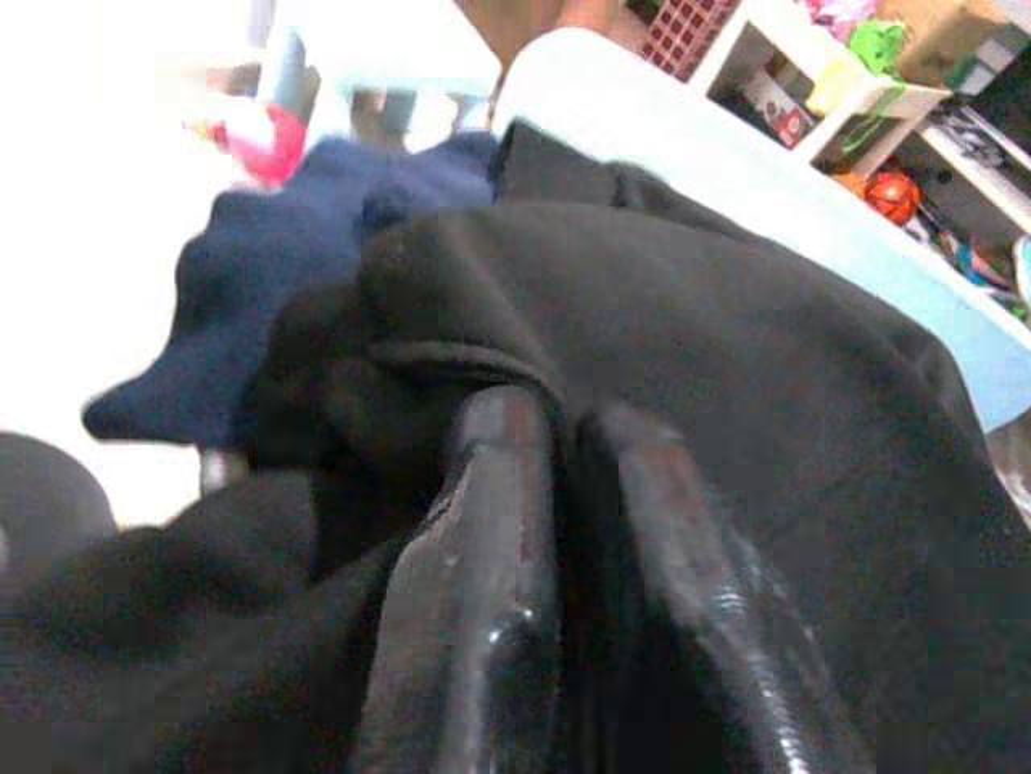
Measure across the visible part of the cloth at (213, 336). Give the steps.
True size ≈ 15.2 cm
Opposite edges: (110, 437), (399, 156)
Size in the image = sqrt((399 - 110)^2 + (437 - 156)^2) = 403 px
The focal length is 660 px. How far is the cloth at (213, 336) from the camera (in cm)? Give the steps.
Distance = focal length * true size / size in the image = 660 * 15.2 / 403 = 24.9 cm
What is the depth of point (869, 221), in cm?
36.6
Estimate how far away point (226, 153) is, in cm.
111.7
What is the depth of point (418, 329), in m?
0.114
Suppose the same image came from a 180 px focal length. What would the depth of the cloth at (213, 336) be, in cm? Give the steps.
Distance = focal length * true size / size in the image = 180 * 15.2 / 403 = 6.8 cm
